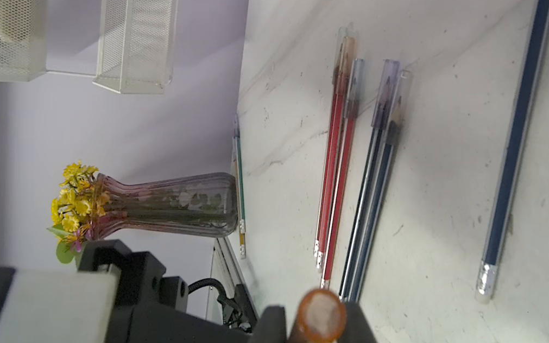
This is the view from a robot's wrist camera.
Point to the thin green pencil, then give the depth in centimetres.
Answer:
(239, 186), 63.1 cm
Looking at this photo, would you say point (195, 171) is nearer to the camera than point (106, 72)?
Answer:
No.
